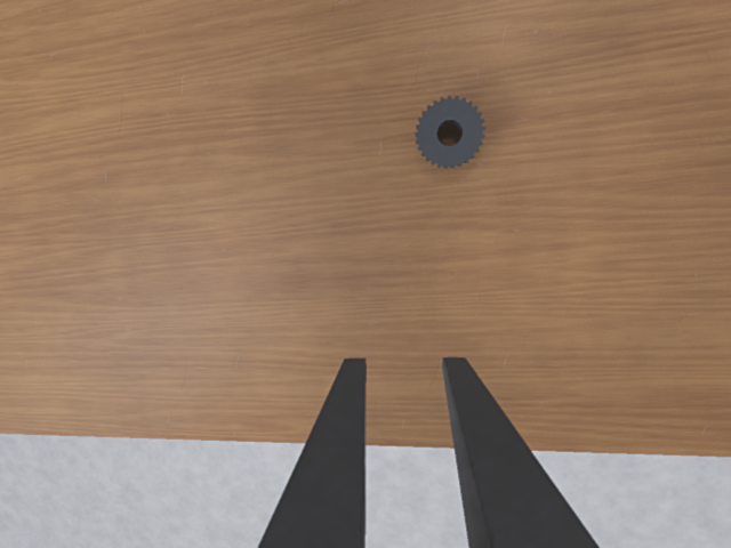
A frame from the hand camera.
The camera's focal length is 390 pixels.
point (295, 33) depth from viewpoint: 18.9 cm.
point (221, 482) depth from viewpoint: 140.4 cm.
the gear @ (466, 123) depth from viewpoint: 17.2 cm.
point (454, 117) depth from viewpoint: 17.2 cm.
